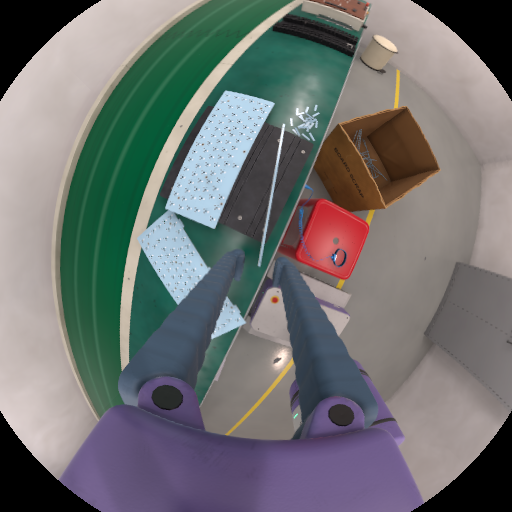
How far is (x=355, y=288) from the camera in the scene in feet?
3.839

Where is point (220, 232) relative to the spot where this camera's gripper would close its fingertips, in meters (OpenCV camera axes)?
(-0.081, -0.070, 0.076)

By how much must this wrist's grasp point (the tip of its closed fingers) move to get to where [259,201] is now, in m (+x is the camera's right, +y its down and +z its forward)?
(0.002, -0.128, 0.045)

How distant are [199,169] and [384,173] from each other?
1335mm

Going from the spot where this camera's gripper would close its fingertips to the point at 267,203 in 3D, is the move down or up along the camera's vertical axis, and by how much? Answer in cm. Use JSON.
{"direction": "up", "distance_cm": 12.4}

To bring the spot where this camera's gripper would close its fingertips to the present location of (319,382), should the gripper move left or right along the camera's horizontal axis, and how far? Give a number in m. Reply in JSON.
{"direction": "right", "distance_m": 0.022}

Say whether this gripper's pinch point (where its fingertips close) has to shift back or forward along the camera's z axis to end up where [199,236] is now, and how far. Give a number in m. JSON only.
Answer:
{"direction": "forward", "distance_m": 0.079}

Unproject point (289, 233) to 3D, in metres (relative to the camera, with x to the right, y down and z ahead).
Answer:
(0.211, -0.142, 1.117)

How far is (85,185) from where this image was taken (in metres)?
0.368

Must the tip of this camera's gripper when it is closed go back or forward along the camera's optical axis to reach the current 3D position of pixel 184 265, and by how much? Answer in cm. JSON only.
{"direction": "forward", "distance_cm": 8.8}

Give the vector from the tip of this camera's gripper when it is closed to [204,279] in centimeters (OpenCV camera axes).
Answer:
(-5.0, 0.1, -14.8)

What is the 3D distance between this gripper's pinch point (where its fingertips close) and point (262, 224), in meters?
0.098

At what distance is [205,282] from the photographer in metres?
0.145

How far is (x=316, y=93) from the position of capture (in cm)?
30.8

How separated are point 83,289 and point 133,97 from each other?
67.8 cm

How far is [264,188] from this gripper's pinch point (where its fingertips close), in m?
0.160

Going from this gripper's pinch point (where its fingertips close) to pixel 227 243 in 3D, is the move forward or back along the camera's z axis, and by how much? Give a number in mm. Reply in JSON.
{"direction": "forward", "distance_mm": 80}

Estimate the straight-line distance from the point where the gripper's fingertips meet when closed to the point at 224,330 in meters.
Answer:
0.217

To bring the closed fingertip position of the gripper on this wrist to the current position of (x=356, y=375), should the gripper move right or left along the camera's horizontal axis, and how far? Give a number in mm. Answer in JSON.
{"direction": "right", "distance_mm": 40}

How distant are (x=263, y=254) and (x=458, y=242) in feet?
7.575
